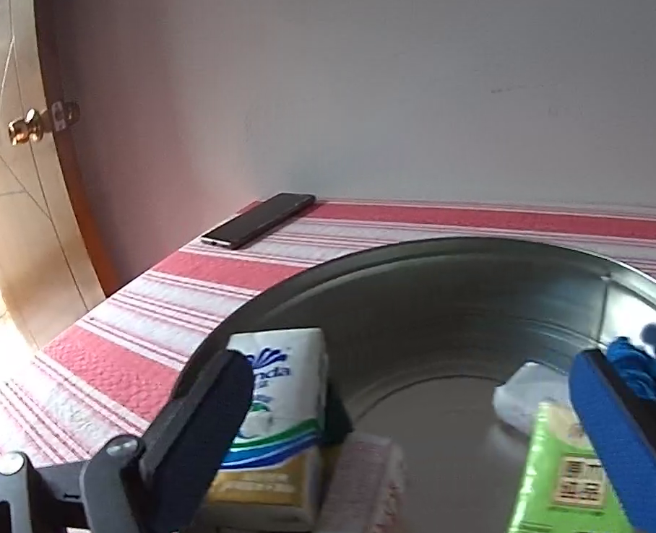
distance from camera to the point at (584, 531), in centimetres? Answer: 12.0 cm.
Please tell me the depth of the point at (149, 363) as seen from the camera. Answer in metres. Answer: 0.334 m.
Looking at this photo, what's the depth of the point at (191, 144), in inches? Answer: 27.4 in.
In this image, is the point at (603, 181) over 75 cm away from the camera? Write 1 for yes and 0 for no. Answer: 0
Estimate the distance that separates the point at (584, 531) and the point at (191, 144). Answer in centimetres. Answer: 72.4 cm.
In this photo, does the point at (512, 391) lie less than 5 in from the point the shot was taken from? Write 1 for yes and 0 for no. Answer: 0
